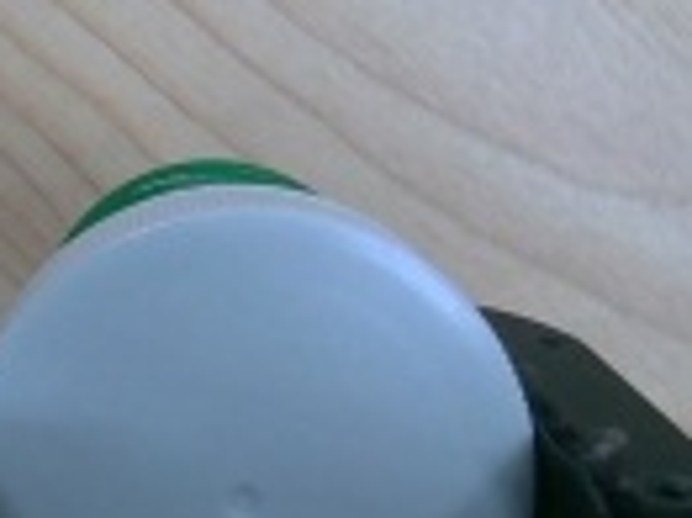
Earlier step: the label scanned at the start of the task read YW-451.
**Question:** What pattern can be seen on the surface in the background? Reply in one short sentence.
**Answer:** It has a wood grain pattern of curved, darker lines.

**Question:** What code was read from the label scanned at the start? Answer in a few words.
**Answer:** YW-451

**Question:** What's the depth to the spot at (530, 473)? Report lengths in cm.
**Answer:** Maybe 8.8 centimeters.

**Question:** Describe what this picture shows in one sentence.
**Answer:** A round, pale object fills much of the lower part of the view, with a green curved edge behind it and a dark object to its right, all over a light wood-grain surface.

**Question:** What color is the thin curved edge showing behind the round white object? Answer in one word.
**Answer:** Green

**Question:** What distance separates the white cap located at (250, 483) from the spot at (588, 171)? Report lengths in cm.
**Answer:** About 10.5 centimeters.

